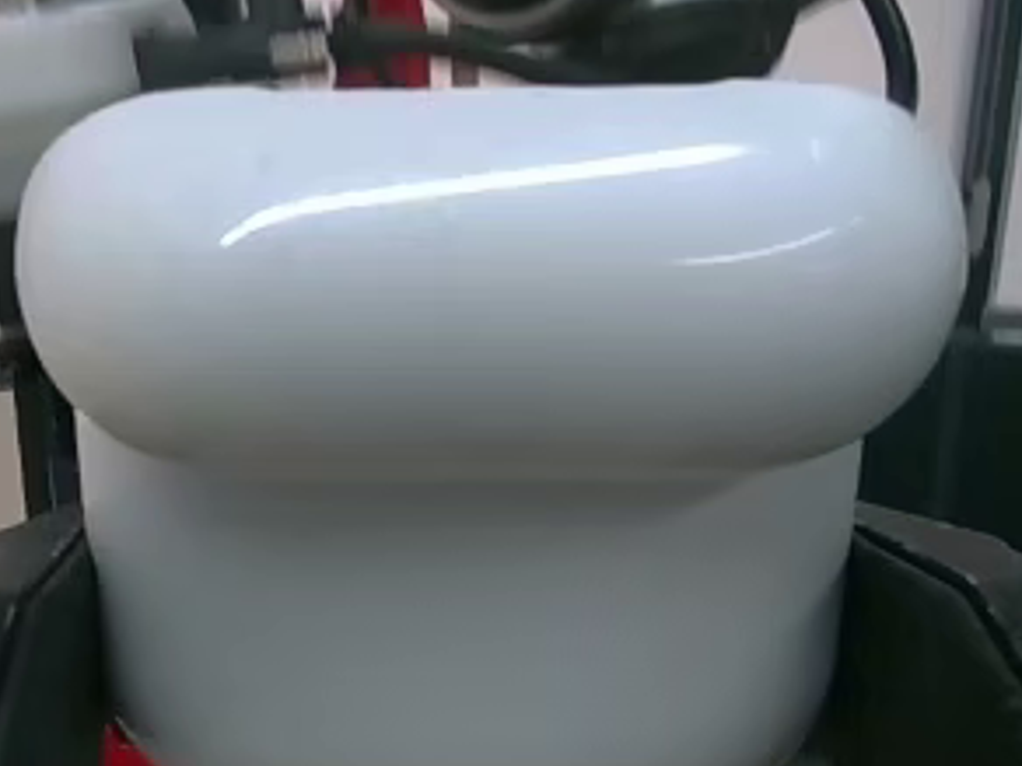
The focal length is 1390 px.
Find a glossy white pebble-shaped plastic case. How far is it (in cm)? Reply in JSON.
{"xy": [481, 393], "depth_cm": 7.3}
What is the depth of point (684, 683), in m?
0.09
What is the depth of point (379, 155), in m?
0.07
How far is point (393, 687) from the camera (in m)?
0.09
